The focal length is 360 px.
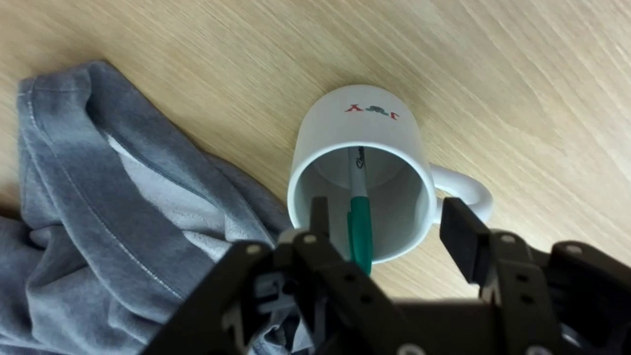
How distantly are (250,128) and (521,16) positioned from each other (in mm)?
217

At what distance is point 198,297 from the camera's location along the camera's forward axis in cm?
9.4

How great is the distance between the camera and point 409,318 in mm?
89

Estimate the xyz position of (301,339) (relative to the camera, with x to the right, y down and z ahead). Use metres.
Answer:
(-0.015, 0.140, 0.314)

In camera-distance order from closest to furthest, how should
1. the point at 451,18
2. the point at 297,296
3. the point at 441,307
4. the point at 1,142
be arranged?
1. the point at 441,307
2. the point at 297,296
3. the point at 451,18
4. the point at 1,142

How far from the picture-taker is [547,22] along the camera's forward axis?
254mm

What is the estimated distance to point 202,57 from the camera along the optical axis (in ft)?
0.91

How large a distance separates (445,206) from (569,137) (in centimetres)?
19.7

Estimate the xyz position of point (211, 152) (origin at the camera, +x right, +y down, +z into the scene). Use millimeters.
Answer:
(-93, -22, 314)

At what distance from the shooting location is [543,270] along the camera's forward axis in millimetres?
116

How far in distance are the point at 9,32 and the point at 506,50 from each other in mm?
377

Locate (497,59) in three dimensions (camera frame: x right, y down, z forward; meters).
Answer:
(0.132, -0.088, 0.267)

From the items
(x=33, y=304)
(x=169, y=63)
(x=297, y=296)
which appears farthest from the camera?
(x=33, y=304)

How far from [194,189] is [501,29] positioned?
266 millimetres

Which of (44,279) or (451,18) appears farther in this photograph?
(44,279)

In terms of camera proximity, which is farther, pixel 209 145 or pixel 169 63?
pixel 209 145

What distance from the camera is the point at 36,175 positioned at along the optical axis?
311 mm

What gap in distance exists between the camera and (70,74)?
0.878 feet

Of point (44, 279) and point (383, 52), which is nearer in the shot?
point (383, 52)

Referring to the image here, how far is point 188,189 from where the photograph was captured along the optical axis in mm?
313

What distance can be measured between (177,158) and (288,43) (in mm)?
128

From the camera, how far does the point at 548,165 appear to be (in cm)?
30.3

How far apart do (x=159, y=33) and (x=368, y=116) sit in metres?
0.17
